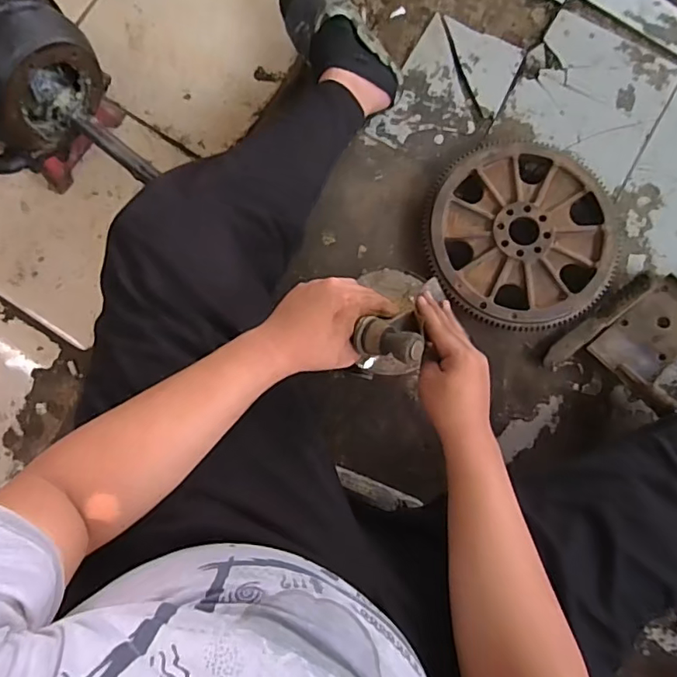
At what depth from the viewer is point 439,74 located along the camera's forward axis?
2.947 ft

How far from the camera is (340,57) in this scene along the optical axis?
2.671ft

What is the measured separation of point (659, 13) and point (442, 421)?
34.16 inches

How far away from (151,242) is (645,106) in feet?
2.77

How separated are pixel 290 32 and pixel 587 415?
0.79m

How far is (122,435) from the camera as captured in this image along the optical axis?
445 mm

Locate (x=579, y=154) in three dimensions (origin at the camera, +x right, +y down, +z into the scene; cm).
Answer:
(40.9, -31.2, 88.5)

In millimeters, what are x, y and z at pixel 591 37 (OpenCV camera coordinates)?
(436, -517, 893)

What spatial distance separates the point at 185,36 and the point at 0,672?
0.99 metres

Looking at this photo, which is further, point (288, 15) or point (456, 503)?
point (288, 15)

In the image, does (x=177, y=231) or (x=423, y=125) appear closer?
(x=177, y=231)

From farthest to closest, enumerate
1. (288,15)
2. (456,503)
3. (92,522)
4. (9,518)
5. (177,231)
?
(288,15) → (177,231) → (456,503) → (92,522) → (9,518)

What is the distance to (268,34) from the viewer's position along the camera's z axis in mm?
917

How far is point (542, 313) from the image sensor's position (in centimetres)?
81.9

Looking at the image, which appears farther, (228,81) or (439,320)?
(228,81)

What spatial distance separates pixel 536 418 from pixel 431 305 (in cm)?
37.0

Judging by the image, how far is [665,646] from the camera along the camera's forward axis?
0.76 m

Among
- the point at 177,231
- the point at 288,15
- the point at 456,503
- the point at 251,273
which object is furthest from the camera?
the point at 288,15

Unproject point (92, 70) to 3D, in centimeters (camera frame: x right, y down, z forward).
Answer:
(-30.4, -33.1, 63.0)

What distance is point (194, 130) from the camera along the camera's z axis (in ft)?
3.01

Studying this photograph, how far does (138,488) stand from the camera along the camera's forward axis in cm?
45.4

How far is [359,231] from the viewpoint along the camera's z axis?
88.2 cm

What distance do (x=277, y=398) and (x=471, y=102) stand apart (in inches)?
25.68
